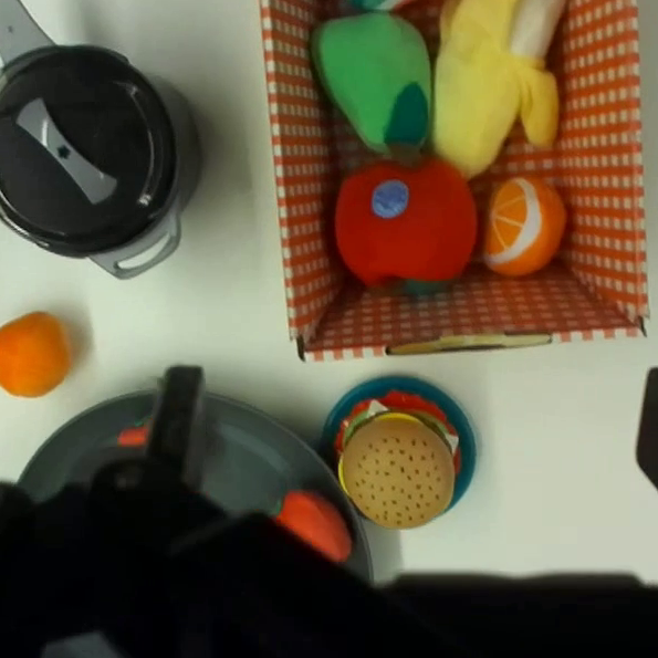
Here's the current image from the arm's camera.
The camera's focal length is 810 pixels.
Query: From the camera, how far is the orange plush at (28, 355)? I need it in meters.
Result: 0.524 m or so.
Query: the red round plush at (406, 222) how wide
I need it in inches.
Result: 3.2 in wide.
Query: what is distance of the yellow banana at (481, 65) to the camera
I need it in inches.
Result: It's about 17.0 in away.
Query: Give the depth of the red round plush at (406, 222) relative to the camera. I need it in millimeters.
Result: Roughly 439 mm from the viewpoint.
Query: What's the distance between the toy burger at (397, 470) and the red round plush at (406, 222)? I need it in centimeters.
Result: approx 14.9 cm
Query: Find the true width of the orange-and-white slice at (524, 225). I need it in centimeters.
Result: 4.4 cm
